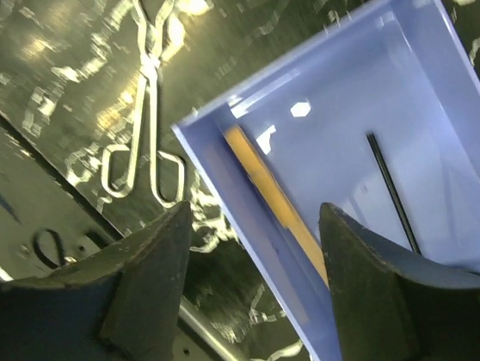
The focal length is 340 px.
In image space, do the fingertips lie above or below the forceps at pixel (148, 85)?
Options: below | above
below
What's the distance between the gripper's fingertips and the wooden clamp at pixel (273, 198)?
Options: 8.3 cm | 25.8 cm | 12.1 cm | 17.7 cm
12.1 cm
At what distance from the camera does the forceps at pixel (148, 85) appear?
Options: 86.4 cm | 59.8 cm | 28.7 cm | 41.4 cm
28.7 cm
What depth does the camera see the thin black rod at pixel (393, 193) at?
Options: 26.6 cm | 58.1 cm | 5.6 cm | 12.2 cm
26.6 cm
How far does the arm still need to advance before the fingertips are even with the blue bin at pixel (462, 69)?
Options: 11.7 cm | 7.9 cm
7.9 cm
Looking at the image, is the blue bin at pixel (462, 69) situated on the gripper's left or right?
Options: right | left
right
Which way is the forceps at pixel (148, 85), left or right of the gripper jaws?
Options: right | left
left
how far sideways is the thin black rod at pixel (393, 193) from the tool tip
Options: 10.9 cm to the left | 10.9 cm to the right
10.9 cm to the right
